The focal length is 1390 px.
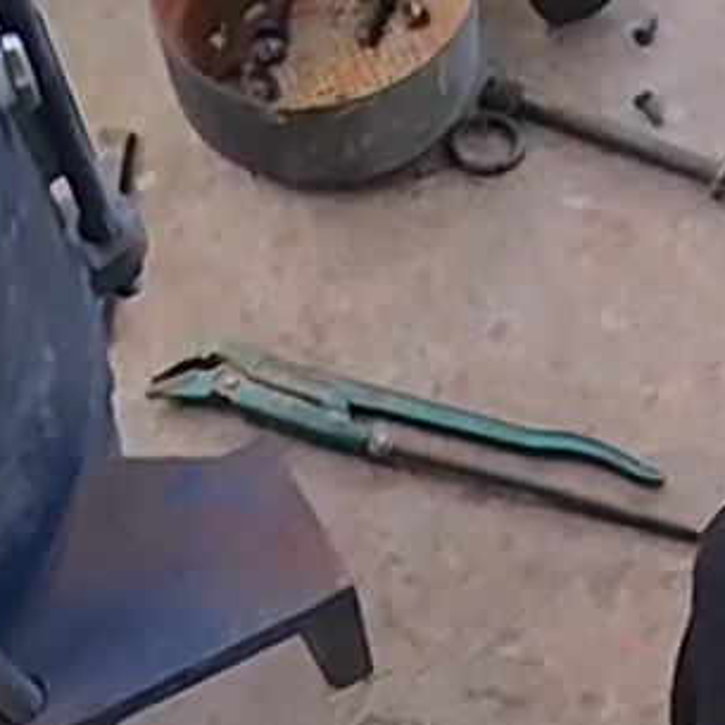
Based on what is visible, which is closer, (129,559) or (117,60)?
(129,559)

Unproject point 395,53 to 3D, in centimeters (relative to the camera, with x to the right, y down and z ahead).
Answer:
(2.9, -25.8, 118.9)

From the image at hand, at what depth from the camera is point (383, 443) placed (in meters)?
0.997

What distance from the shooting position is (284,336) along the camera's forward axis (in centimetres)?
106.5

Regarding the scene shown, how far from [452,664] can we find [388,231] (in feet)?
1.176

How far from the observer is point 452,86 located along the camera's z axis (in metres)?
1.096

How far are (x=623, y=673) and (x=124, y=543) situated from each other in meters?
0.454

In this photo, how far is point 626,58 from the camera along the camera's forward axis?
3.788 ft

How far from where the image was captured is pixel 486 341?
41.56 inches

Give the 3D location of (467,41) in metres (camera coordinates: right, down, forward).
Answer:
(0.083, -0.251, 1.111)

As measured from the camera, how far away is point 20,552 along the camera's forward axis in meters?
0.535

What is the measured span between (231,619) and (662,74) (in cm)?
72.3

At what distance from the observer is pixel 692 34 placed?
1.128 m

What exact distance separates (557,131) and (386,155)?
0.499ft

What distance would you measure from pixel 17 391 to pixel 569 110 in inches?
29.93

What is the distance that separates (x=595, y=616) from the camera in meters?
0.927

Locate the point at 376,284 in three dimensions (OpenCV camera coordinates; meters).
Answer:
(0.011, -0.060, 1.078)

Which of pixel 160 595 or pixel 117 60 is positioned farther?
pixel 117 60

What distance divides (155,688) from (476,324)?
56.5 centimetres

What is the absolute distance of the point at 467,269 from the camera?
3.553 ft
